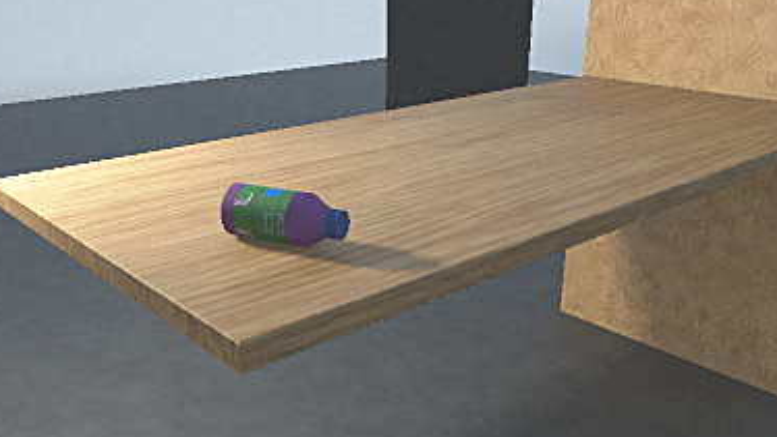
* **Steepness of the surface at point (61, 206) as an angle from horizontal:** 0°
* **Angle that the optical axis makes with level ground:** 19°
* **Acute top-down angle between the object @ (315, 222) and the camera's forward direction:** 66°
